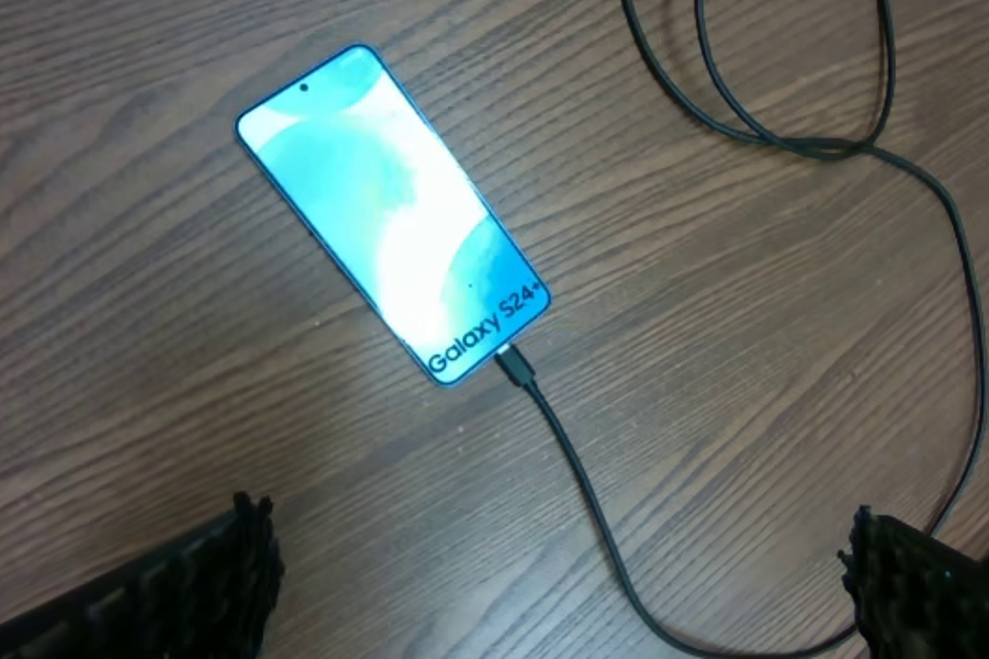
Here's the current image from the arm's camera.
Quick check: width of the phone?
Approximately 75 millimetres.
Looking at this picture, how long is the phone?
Approximately 156 millimetres.
